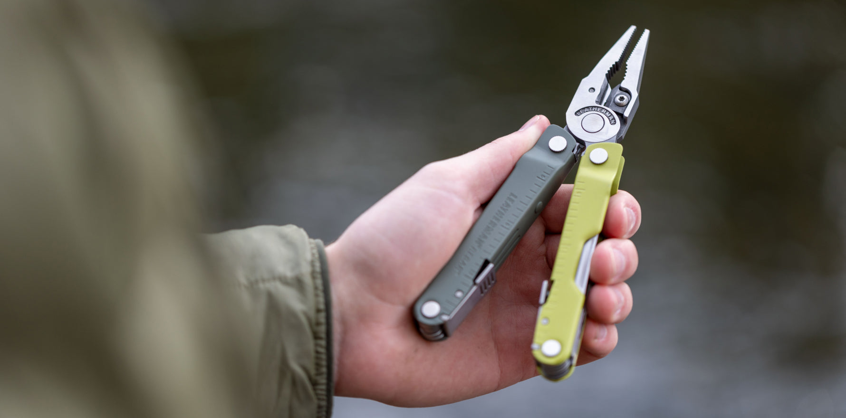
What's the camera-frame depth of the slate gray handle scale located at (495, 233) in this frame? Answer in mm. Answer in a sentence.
The range from the camera to the slate gray handle scale located at (495, 233) is 344mm.
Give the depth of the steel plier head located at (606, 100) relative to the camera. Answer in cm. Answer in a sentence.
The distance between the lens and the steel plier head located at (606, 100) is 38.1cm.
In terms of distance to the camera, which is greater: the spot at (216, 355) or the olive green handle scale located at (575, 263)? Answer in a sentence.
Ranking the spot at (216, 355) and the olive green handle scale located at (575, 263) by depth, the farther comes out as the olive green handle scale located at (575, 263).
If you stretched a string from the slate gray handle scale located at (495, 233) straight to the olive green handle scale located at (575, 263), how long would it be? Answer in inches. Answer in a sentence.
The distance of the slate gray handle scale located at (495, 233) from the olive green handle scale located at (575, 263) is about 1.4in.
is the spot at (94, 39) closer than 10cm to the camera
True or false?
false
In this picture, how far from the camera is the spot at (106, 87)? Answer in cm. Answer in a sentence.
The depth of the spot at (106, 87) is 15.7cm.
